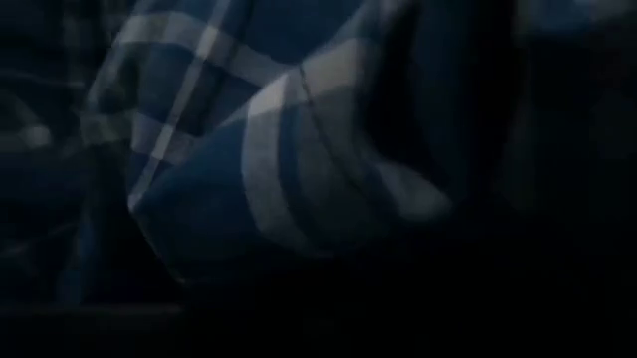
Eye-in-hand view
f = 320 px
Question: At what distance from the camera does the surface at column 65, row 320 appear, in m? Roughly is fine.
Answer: Estimated at 0.04 metres.

